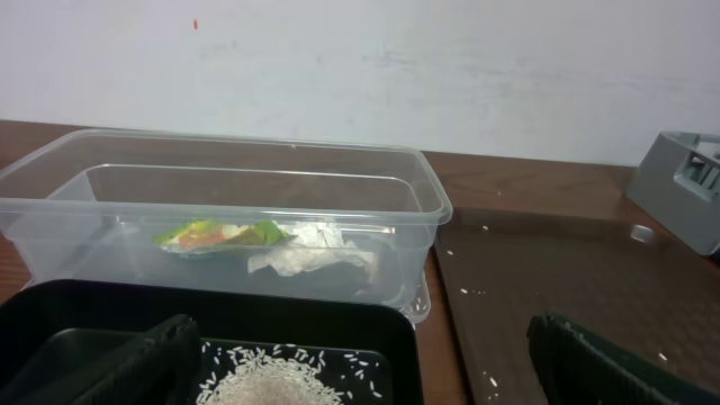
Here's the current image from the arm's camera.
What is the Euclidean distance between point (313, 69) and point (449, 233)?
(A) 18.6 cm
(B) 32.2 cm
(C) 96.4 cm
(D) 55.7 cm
B
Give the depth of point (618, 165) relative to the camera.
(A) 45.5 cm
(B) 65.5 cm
B
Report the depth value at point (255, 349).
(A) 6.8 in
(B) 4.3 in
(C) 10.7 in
C
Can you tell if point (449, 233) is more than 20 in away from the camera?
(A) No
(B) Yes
A
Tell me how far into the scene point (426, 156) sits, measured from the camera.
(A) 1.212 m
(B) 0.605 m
B
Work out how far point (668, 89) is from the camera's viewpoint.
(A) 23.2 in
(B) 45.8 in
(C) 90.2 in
A
